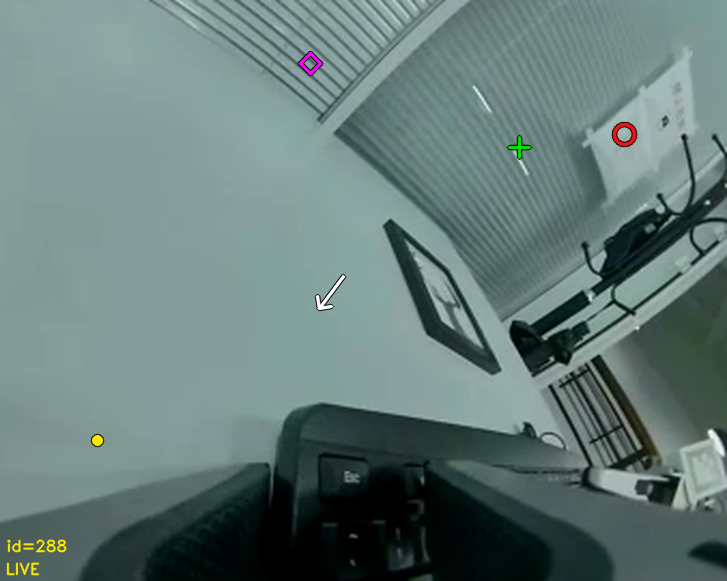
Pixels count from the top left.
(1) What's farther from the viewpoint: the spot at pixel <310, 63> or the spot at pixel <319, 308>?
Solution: spot at pixel <310, 63>
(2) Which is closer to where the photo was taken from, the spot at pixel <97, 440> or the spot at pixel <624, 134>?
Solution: spot at pixel <97, 440>
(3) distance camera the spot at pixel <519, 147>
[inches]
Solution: 31.2
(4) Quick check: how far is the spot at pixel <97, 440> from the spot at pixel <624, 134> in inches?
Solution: 48.4
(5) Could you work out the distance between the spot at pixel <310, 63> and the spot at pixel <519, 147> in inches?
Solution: 22.5
